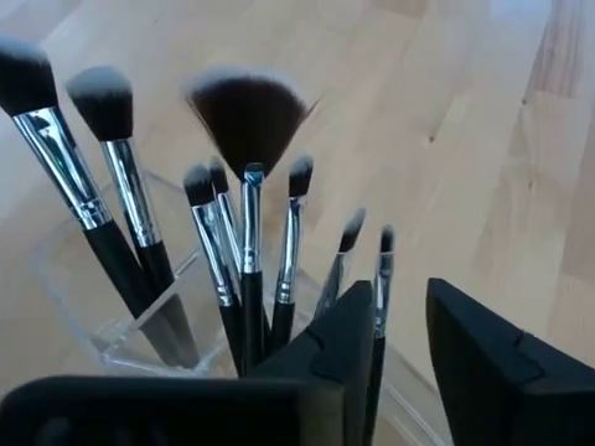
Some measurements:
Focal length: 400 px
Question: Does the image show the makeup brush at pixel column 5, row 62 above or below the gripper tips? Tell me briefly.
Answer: The makeup brush at pixel column 5, row 62 appears above the gripper tips in the image.

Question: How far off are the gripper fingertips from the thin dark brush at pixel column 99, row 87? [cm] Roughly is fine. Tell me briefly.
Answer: roughly 13 centimetres

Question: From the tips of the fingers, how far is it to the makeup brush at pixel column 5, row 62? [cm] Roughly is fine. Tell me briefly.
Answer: Around 15 centimetres, I'd say.

